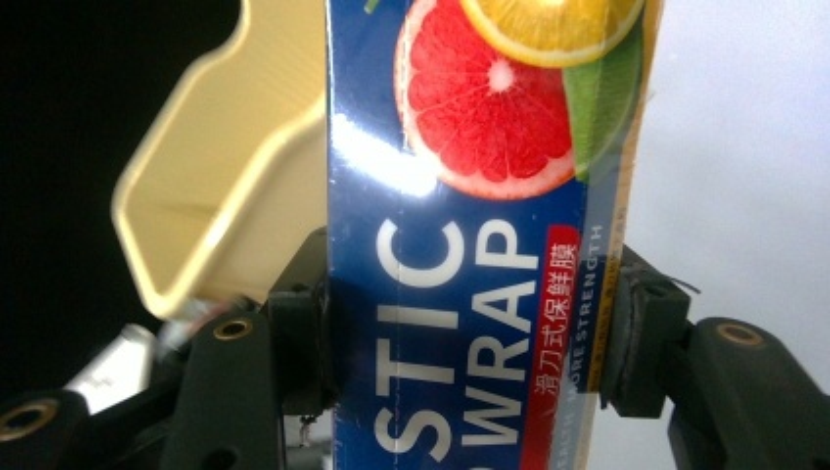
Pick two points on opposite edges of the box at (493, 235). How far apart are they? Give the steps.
Real size ~ 5.1 cm
Edges: (329, 235), (621, 235)
Size in the image = 621 - 329 = 292 px
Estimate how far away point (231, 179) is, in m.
0.442
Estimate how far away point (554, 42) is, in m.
0.064
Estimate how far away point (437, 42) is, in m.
0.066
